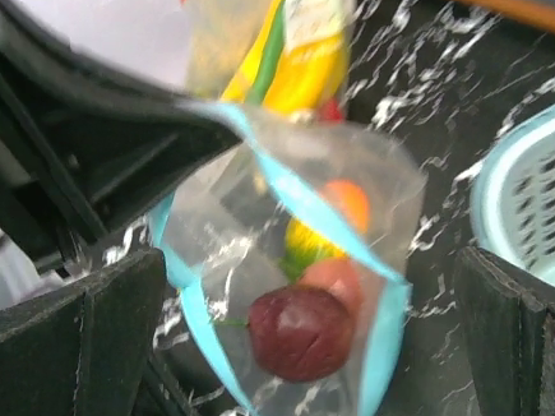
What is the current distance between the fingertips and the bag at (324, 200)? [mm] 65 mm
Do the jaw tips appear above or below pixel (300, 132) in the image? below
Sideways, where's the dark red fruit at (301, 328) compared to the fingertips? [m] left: 0.011 m
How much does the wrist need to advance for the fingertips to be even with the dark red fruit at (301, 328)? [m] 0.036 m
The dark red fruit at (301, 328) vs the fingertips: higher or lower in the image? lower
